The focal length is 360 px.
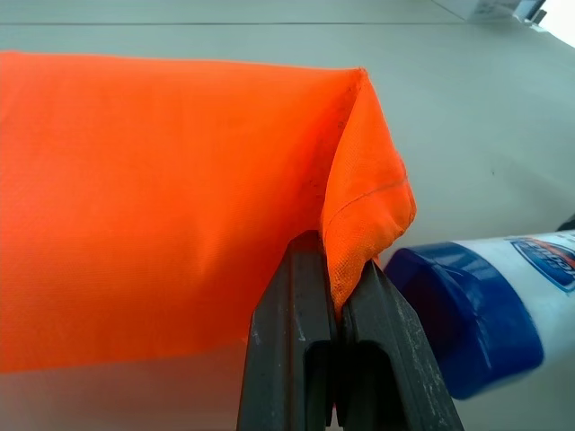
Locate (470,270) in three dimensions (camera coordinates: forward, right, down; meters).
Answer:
(0.102, 0.053, 0.016)

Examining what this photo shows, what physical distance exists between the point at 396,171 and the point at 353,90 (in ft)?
0.107

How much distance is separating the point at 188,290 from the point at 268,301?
3.4 centimetres

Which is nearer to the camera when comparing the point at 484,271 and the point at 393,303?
the point at 393,303

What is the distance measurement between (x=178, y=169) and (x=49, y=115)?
50mm

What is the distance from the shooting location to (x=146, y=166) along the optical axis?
0.107 m

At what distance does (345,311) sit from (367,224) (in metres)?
0.019

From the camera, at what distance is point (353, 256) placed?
6.9cm

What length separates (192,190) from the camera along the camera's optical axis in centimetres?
10.2

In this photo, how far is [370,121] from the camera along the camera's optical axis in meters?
0.088

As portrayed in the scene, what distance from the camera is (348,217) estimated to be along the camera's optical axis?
73 millimetres

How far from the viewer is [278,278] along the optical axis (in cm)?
7.0

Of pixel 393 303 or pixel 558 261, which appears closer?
pixel 393 303

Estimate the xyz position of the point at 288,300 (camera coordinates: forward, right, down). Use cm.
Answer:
(6.5, 0.0, 1.5)

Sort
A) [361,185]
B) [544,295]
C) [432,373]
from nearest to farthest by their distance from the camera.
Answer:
[432,373] → [361,185] → [544,295]

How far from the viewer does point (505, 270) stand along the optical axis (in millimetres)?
107

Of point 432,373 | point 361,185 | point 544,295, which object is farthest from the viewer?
point 544,295

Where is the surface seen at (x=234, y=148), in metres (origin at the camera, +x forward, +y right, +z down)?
(0.108, -0.016, -0.021)

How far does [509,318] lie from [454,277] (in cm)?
1.8

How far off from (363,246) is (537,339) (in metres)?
0.066

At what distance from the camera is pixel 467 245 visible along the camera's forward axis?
4.51 inches

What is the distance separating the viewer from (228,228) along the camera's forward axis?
0.313ft

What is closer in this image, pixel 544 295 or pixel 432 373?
pixel 432 373
